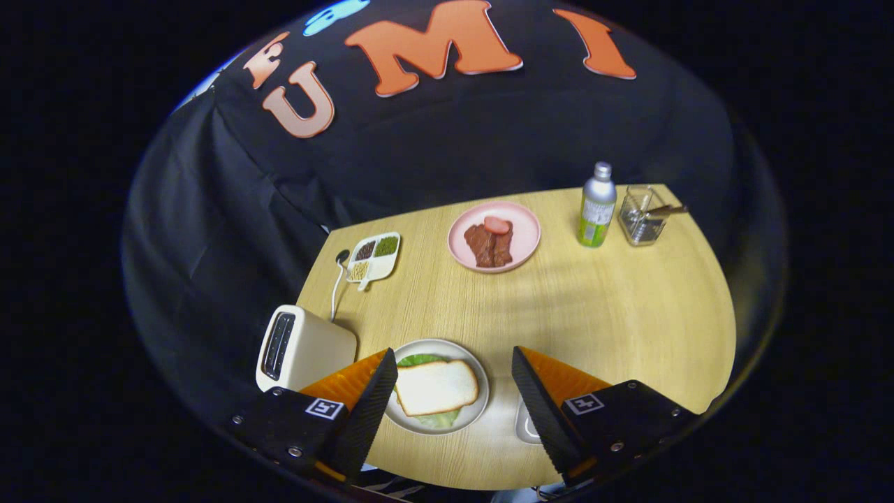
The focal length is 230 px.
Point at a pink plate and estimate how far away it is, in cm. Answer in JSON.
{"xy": [504, 210], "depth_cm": 56.4}
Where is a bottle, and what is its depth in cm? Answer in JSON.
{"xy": [601, 196], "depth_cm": 30.5}
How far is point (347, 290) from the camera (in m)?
0.57
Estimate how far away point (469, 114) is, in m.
0.47
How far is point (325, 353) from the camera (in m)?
0.34
